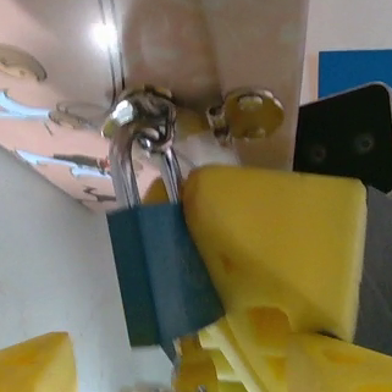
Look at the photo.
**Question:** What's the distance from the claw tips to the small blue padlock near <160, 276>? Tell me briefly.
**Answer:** The distance from the fingertips to the small blue padlock near <160, 276> is 19 millimetres.

